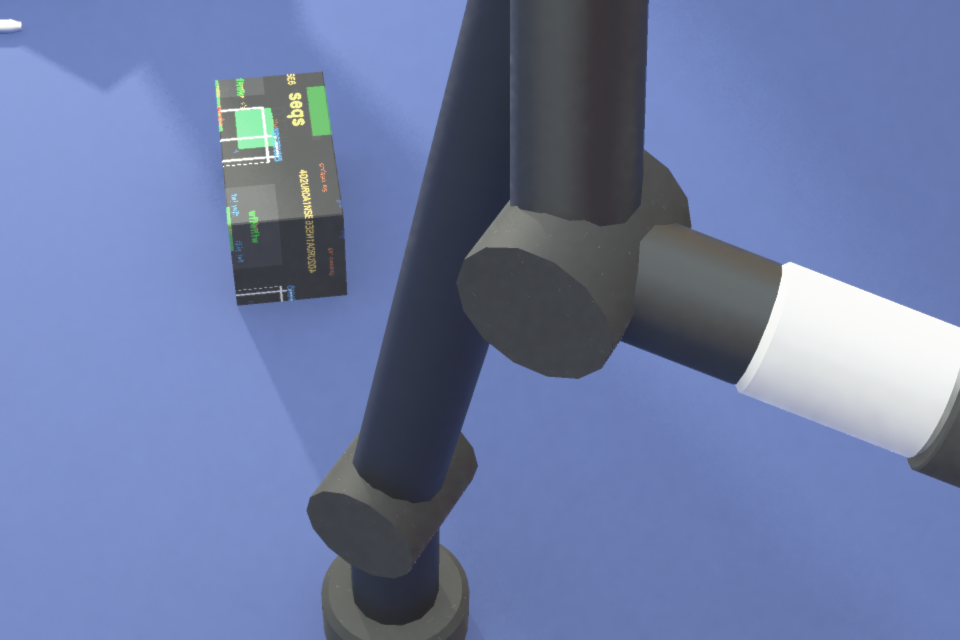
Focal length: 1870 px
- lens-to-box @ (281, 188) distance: 115.6 centimetres.
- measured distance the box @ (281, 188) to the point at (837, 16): 47.8 centimetres.
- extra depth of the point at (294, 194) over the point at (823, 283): 49.2 centimetres.
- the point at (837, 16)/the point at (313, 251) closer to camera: The point at (313, 251).
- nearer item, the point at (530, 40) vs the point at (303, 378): The point at (530, 40).
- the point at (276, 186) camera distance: 115.7 centimetres.
